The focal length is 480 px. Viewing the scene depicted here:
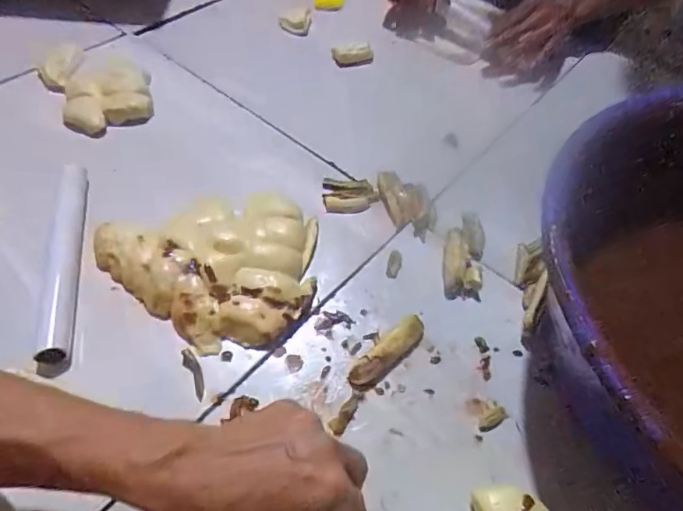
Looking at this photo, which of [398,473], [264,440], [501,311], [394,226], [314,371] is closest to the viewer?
[264,440]

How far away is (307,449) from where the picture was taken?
0.285 meters

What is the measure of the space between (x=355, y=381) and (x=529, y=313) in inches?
6.94

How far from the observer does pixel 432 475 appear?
0.374m

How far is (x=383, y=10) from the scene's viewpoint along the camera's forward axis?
783 millimetres

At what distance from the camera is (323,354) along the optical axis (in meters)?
0.423

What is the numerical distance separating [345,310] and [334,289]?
2.7 cm

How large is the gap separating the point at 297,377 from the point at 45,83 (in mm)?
511

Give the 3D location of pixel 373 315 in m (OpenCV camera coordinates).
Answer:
(0.031, 0.056, 0.452)

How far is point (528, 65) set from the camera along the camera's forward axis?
0.697 meters

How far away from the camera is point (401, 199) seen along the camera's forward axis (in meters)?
0.533

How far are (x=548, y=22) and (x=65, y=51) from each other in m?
0.687

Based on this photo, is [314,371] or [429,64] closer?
[314,371]

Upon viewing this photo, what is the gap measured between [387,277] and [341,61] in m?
0.392

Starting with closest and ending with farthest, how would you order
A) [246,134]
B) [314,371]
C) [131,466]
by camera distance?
[131,466] → [314,371] → [246,134]

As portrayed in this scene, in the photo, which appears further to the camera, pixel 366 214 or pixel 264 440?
pixel 366 214

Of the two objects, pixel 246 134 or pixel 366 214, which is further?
pixel 246 134

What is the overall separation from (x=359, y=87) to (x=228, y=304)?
524 millimetres

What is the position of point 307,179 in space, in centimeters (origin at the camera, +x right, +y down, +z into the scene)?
(-3.9, -8.8, 55.3)

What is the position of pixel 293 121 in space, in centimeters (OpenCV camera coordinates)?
(-8.7, -24.3, 86.6)

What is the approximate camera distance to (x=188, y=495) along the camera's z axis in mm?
260

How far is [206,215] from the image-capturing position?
19.11 inches

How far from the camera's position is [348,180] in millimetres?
554
